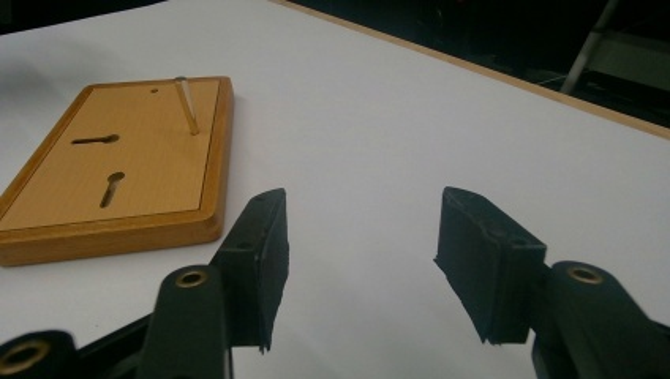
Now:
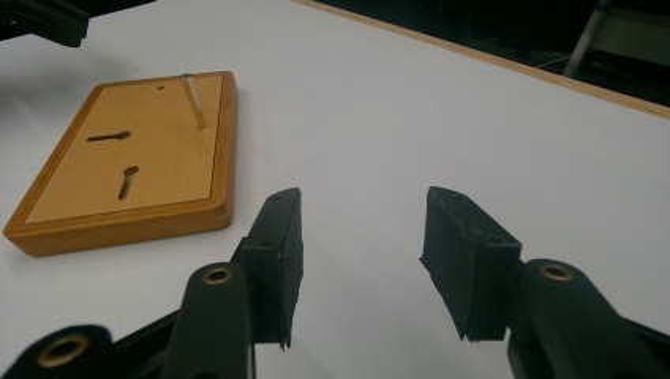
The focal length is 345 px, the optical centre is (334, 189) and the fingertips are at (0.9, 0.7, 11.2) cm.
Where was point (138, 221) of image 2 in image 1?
[120, 232]
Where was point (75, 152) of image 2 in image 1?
[57, 155]
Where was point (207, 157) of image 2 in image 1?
[199, 165]
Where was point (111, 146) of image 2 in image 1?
[97, 149]
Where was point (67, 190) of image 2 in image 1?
[45, 195]
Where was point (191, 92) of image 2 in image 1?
[185, 96]
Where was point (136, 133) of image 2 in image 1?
[125, 137]
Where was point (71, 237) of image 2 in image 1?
[46, 247]
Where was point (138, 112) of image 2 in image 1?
[128, 116]
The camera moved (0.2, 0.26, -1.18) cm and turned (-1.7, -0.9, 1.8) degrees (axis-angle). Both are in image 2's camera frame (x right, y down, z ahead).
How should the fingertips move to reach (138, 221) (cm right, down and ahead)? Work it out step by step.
In image 1: (120, 232)
Lens distortion: small
With the camera's turn undone = (120, 232) rotated by (1.7, 0.9, -1.8) degrees = (129, 228)
Disparity in x = 129 - 138 = -9 px, too small to triangulate
Depth by eye ~ 19.3 cm
Right of the camera = (x - centre x) * depth / focal length = (138 - 334) * 19.3 / 345 = -11.0 cm
Down from the camera = (y - centre y) * depth / focal length = (221 - 189) * 19.3 / 345 = 1.8 cm
Offset = (right, down, depth) - fingertips = (-11.0, 1.8, 19.3) - (0.9, 0.7, 11.2) = (-11.9, 1.1, 8.1) cm
Between the fingers? no
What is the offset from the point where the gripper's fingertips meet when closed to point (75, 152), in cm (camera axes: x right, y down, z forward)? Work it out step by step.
In image 1: (57, 155)
Lens distortion: small
With the camera's turn undone = (57, 155) rotated by (1.7, 0.9, -1.8) degrees = (64, 154)
Disparity in x = 64 - 75 = -11 px
Pixels from centre = 64 - 334 = -270 px
Depth = (focal length * move right - pixels from centre * move ahead) / disparity = (345 * 0.2 - (-270) * (-1.18)) / (-11) = (69 - 318.6) / (-11) = -249.6 / (-11) = 22.7 cm
Right of the camera ~ -17.3 cm
Down from the camera ~ -2.5 cm
Offset = (right, down, depth) - fingertips = (-17.3, -2.5, 22.7) - (0.9, 0.7, 11.2) = (-18.2, -3.2, 11.5) cm
Between the fingers? no
